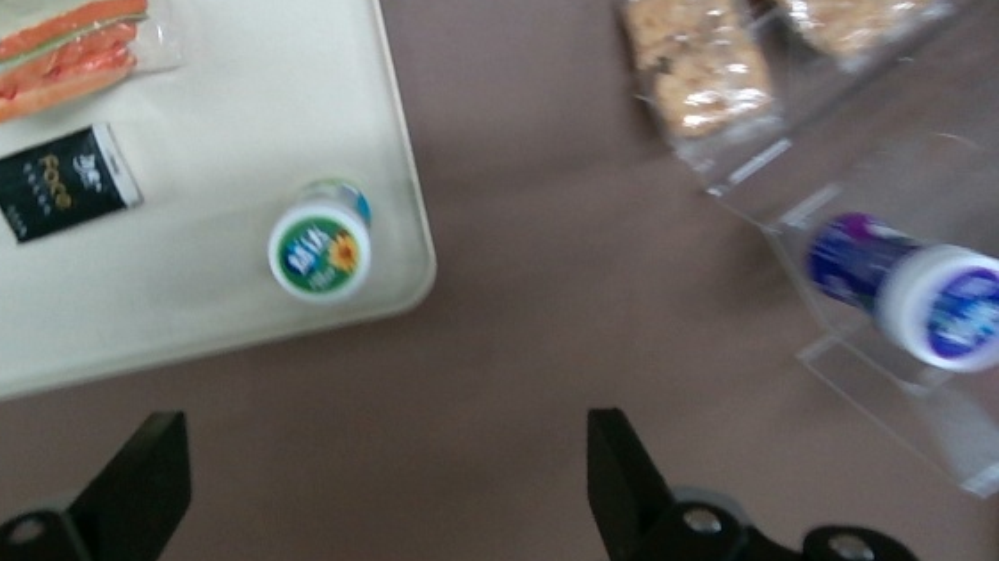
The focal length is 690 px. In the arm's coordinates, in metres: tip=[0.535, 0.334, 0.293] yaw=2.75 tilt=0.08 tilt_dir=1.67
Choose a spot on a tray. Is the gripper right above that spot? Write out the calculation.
Tray: pixel (280, 100)
Spot straight below the gripper: (406, 174)
Error right in the picture ~ -0.077 m
Error up in the picture ~ 0.049 m
Picture right, in the arm's axes = (cos(yaw), sin(yaw)) = (cos(2.75), sin(2.75)) = (-0.924, 0.382)
Picture up, in the arm's axes = (-sin(yaw), cos(yaw)) = (-0.382, -0.924)
Move = error right * picture right + error up * picture up = -0.077 * (-0.924, 0.382) + 0.049 * (-0.382, -0.924) = (0.052, -0.075) m
New position = tip + move = (0.535, 0.334) + (0.052, -0.075) = (0.587, 0.259) m
Distance to move = sqrt(0.052**2 + (-0.075)**2) = 0.091 m
Lined up (within 0.02 m)? 0.091 >= 0.02, so no
